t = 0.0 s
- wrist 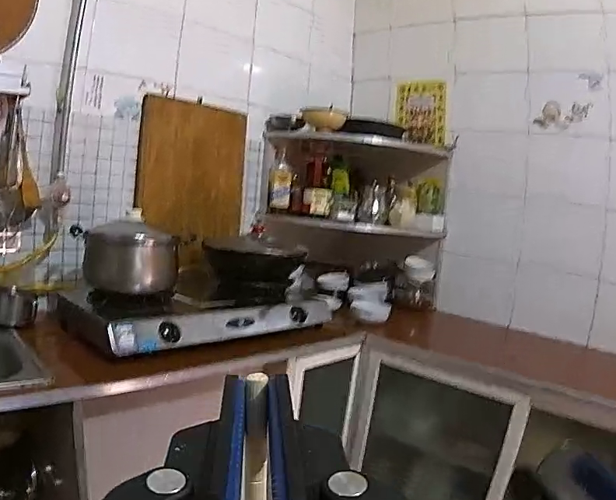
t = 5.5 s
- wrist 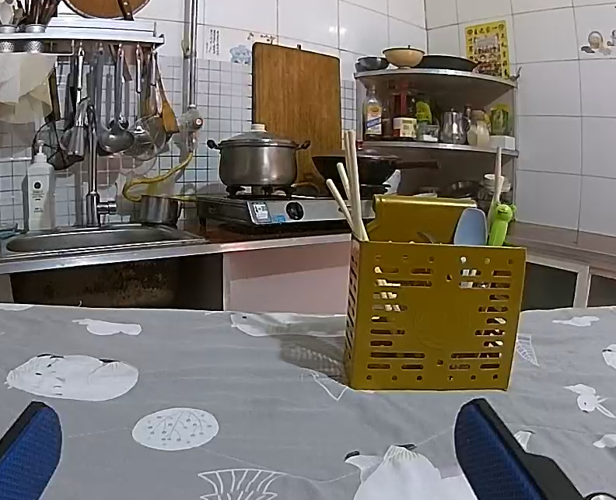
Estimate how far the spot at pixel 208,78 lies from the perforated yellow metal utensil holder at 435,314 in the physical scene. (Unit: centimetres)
154 centimetres.

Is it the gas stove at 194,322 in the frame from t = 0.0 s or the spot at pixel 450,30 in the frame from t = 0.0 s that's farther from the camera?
The spot at pixel 450,30 in the frame from t = 0.0 s.

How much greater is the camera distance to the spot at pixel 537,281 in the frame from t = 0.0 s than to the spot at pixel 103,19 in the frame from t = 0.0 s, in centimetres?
37 centimetres.

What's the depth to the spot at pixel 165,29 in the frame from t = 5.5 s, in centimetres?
156 centimetres.

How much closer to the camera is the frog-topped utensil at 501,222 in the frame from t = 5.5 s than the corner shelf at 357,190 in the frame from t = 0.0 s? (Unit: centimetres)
146 centimetres.

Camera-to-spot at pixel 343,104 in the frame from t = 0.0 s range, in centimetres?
219 centimetres.

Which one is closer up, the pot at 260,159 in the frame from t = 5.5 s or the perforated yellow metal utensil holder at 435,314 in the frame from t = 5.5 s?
The perforated yellow metal utensil holder.

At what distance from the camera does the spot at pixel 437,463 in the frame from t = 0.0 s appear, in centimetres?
133 centimetres.

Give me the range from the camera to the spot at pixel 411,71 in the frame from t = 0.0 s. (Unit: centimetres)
201 centimetres.

